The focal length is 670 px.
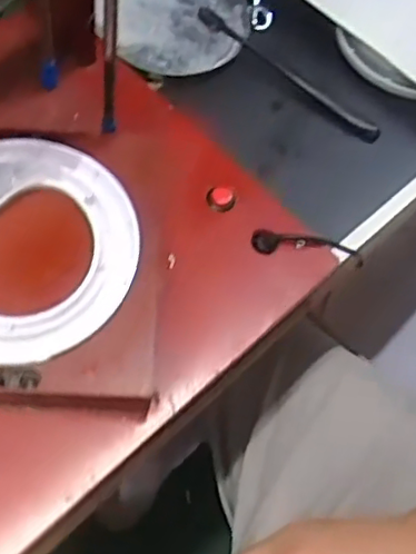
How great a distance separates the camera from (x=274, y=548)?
1.302ft

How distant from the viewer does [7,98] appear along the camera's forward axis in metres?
0.448

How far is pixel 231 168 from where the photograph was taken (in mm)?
448

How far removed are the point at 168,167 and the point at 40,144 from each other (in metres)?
0.085

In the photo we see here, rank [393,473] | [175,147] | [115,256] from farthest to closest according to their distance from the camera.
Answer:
[393,473] > [175,147] > [115,256]

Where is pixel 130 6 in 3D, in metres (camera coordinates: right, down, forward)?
(-0.066, -0.235, 0.560)

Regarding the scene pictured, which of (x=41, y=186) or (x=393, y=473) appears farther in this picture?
(x=393, y=473)

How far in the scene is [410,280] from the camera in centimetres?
109.5

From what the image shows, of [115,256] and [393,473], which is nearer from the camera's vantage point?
[115,256]

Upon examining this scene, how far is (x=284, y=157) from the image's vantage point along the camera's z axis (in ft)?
1.706

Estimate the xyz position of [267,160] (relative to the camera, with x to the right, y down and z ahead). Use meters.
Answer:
(0.045, -0.090, 0.516)

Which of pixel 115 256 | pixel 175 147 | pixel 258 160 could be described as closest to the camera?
pixel 115 256

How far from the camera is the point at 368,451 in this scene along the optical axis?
624 mm

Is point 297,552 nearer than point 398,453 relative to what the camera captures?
Yes

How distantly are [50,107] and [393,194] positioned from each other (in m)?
0.256

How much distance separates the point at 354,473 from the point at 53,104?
0.409 m

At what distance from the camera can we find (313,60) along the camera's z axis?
0.540m

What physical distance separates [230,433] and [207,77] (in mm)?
335

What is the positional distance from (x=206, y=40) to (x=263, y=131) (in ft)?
0.334

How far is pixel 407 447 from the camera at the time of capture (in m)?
0.627

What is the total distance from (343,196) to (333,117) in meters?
0.075

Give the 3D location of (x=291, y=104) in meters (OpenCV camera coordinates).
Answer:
(0.066, -0.138, 0.530)

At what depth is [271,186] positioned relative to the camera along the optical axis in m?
0.504
